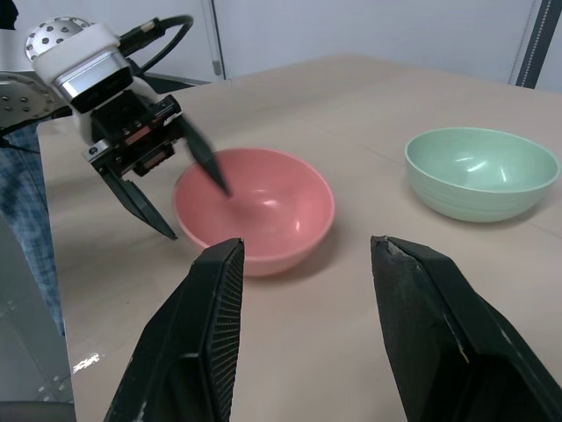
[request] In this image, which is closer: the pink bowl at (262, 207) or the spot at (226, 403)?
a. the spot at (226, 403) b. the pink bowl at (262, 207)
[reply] a
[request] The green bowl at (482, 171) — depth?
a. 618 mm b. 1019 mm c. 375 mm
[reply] c
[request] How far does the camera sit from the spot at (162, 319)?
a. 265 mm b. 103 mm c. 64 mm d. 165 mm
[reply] c
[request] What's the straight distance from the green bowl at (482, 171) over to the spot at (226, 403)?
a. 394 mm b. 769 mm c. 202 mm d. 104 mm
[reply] a
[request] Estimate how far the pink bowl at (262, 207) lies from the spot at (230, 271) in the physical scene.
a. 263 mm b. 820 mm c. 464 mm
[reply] a
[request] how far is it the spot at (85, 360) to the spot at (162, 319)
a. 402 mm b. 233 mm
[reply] b
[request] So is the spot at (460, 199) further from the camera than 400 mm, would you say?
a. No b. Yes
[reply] a
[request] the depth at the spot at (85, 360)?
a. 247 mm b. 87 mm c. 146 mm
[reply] a
